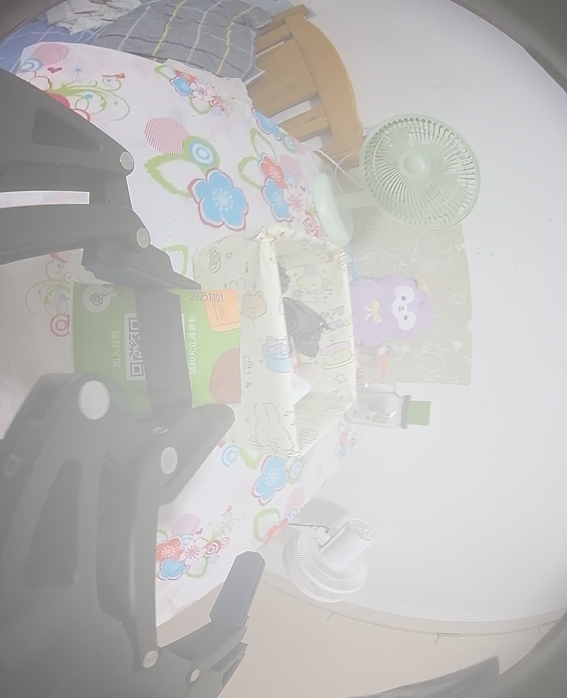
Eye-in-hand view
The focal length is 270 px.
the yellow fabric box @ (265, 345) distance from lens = 20.6 cm.
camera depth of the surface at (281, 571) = 99.2 cm.
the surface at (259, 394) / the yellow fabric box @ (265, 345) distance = 4.5 cm.
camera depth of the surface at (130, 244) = 6.7 cm.
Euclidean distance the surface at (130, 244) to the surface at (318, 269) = 28.6 cm.
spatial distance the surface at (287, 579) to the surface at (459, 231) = 153.0 cm.
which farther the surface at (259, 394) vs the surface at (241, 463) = The surface at (241, 463).
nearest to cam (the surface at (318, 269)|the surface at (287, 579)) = The surface at (318, 269).
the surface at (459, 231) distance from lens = 44.1 cm.
